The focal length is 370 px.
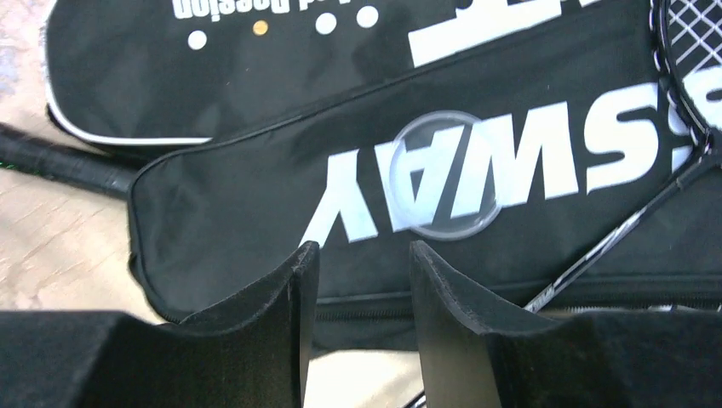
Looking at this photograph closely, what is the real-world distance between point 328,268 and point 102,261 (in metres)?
0.166

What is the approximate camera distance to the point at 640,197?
19.0cm

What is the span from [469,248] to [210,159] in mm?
149

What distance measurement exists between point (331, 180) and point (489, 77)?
0.102 meters

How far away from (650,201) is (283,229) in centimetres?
19.4

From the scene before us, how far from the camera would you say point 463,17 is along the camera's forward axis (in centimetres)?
20.0

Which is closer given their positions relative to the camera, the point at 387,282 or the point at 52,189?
the point at 387,282

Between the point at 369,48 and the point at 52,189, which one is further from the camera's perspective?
the point at 52,189

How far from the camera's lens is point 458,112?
0.200m

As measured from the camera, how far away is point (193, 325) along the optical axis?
67 millimetres

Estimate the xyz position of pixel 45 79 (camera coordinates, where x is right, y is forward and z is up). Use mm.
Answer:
(-192, 217, 78)

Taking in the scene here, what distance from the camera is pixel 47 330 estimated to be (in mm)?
33

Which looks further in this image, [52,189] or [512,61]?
[52,189]

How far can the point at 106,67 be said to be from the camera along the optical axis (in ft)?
0.709

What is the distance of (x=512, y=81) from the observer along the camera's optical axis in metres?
0.197

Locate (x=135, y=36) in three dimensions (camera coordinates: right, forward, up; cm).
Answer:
(-13.7, 21.6, 10.3)

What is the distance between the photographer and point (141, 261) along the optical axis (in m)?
0.198
